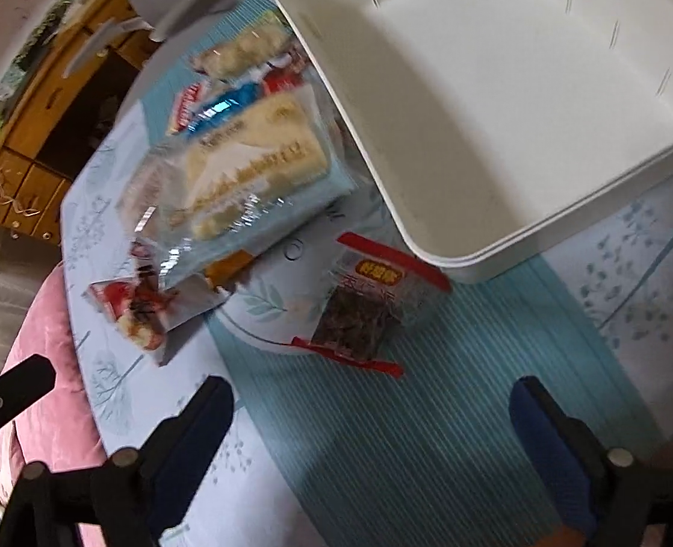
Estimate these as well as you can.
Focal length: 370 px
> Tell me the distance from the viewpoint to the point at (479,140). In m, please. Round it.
0.24 m
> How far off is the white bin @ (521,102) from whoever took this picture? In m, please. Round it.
0.23 m
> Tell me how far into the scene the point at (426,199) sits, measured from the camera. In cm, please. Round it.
24 cm
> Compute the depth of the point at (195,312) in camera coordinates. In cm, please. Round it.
28 cm
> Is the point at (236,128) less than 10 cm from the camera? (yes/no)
no
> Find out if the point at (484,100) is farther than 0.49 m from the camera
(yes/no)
no
